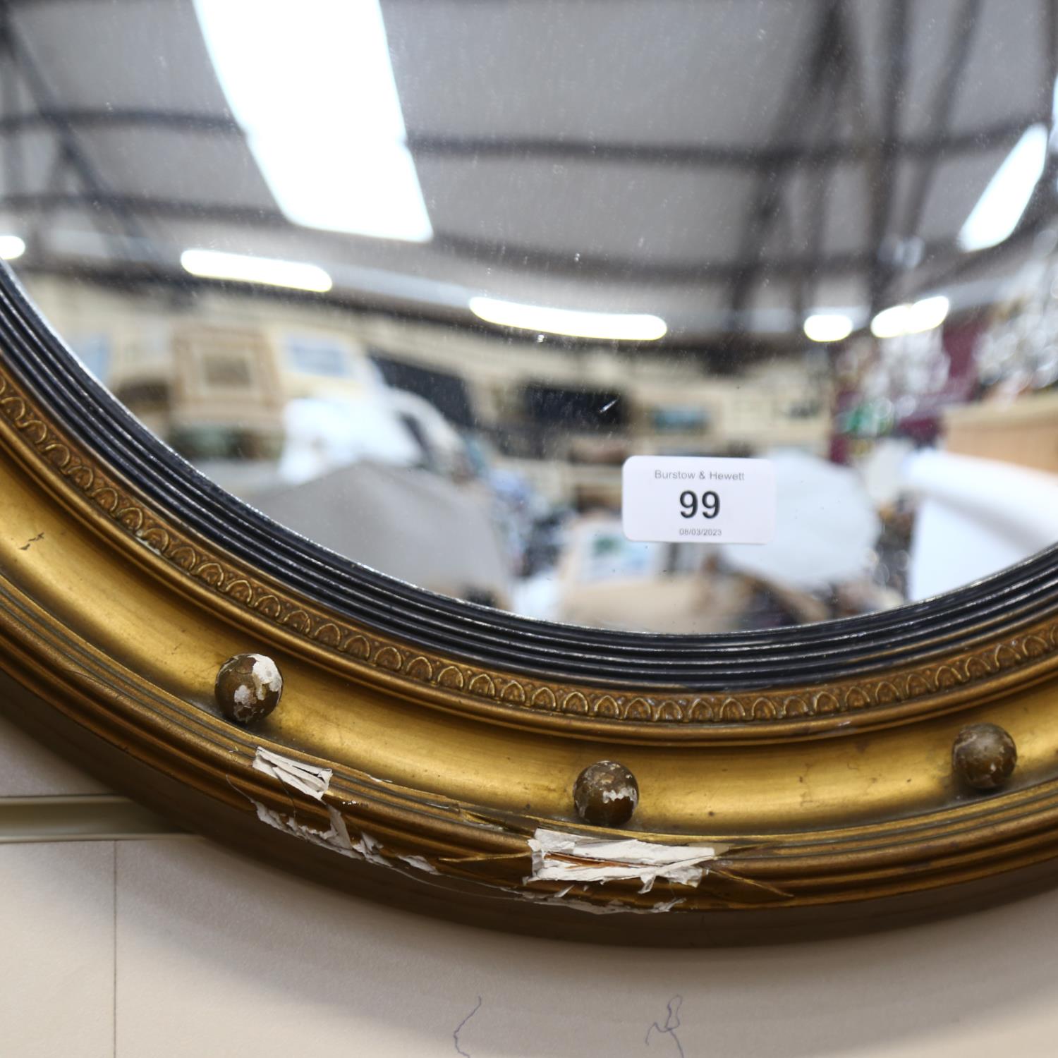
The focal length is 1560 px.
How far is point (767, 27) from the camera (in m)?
0.412
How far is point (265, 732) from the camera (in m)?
0.359
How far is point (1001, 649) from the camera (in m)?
0.390
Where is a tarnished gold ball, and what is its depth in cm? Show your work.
Pixel: (247, 688)
Edge pixels: (230, 719), (264, 655)
Span in the image = sqrt((264 - 230)^2 + (719 - 655)^2) = 72 px
Real span: about 1.7 cm
Depth = focal length * real span / span in the image = 1560 * 1.7 / 72 = 36.8 cm
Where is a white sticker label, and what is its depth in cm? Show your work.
Pixel: (698, 499)
Edge pixels: (621, 496), (774, 503)
Span in the image = sqrt((774 - 621)^2 + (503 - 496)^2) = 153 px
Real span: about 3.9 cm
Depth = focal length * real span / span in the image = 1560 * 3.9 / 153 = 39.8 cm
